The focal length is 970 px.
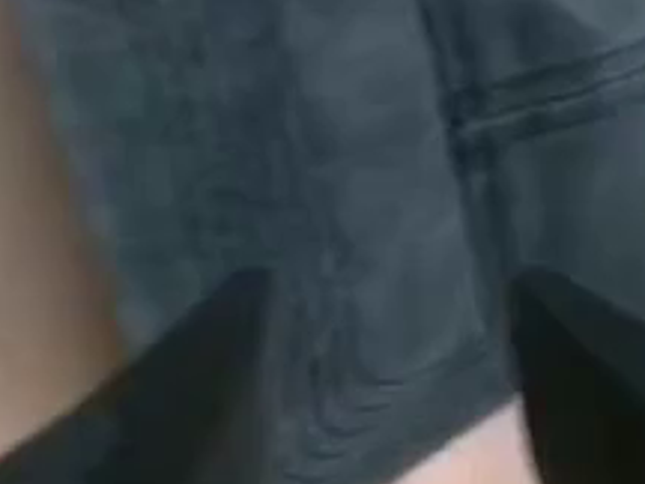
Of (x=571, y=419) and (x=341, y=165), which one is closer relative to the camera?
(x=571, y=419)

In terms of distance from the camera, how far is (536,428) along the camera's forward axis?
10.1cm

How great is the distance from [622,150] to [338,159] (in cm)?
5.9

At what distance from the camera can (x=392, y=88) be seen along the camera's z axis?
163mm

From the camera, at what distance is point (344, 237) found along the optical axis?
16.0 cm

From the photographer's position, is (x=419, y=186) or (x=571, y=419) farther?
(x=419, y=186)

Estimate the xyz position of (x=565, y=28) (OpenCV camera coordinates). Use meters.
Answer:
(0.045, -0.040, 0.176)

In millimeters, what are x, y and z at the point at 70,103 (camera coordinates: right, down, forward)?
(-35, -19, 133)

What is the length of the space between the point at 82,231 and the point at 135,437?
0.341 ft

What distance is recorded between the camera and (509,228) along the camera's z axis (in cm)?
18.0

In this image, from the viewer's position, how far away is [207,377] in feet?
0.26

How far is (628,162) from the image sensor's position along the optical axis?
0.18 meters

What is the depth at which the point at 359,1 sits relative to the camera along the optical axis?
15.8 centimetres

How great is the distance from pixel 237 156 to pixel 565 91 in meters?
0.07

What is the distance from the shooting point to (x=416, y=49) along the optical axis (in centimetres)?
16.7

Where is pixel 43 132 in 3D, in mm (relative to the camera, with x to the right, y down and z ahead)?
(-47, -19, 163)

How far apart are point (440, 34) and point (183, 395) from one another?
110 mm

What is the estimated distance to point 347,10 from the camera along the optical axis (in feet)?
0.52

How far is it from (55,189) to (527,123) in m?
0.09

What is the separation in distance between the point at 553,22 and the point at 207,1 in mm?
68
